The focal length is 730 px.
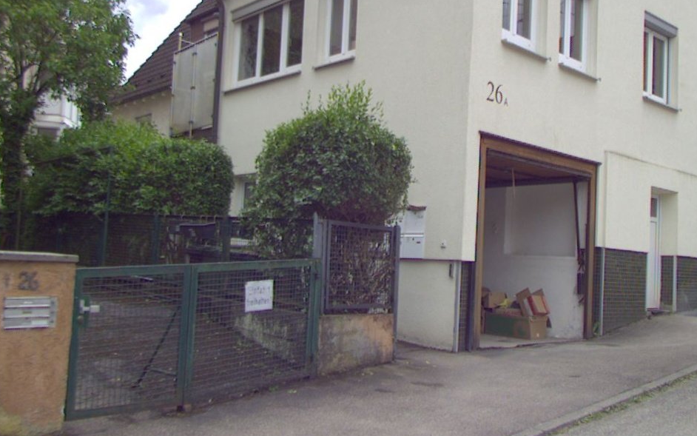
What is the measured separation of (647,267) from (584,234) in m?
1.53

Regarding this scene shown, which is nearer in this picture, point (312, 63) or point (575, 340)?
point (575, 340)

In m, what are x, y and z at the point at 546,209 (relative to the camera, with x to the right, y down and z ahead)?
(3.21, -0.13, 11.90)

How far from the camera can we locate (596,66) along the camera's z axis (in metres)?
11.0

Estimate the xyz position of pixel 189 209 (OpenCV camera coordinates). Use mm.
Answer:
(-2260, -122, 10486)

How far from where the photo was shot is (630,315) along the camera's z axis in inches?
448

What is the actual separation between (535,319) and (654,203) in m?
3.67

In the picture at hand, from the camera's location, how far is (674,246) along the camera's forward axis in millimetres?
12667

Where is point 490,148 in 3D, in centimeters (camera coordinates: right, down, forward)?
(180, -85, 928)

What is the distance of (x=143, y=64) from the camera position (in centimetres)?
2591

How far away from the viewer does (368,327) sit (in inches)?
298

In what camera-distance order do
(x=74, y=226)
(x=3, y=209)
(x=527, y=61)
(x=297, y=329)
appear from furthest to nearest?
(x=3, y=209)
(x=74, y=226)
(x=527, y=61)
(x=297, y=329)

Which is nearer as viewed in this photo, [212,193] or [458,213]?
[458,213]

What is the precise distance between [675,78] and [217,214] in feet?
28.5

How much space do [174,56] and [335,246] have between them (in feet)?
28.8

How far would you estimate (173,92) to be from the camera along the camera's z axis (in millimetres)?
14896

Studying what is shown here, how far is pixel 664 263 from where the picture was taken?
12.7 m

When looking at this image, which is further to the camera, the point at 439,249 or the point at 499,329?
the point at 499,329

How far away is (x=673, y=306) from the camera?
41.2 ft

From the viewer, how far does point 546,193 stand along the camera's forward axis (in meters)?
11.9

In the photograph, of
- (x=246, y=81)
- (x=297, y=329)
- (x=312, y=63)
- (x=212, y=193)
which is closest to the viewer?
(x=297, y=329)

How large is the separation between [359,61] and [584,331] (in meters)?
5.10

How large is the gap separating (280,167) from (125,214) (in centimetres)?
374
